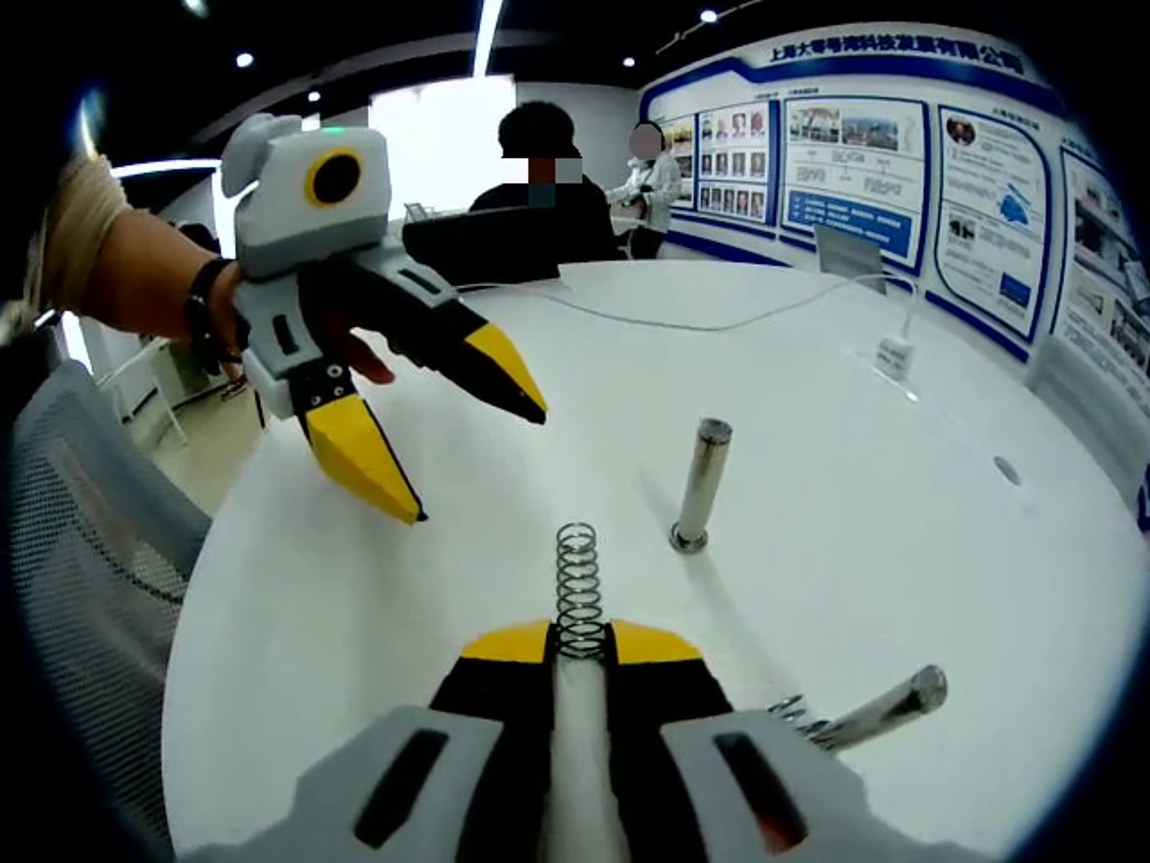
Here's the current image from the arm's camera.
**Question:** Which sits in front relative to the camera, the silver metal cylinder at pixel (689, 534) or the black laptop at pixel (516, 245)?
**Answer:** the silver metal cylinder

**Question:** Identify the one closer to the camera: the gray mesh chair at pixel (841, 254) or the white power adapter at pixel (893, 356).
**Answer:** the white power adapter

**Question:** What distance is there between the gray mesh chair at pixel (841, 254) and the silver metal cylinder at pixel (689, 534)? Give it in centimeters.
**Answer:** 153.3 centimetres

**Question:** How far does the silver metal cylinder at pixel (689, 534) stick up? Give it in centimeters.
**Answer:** 5.8 centimetres

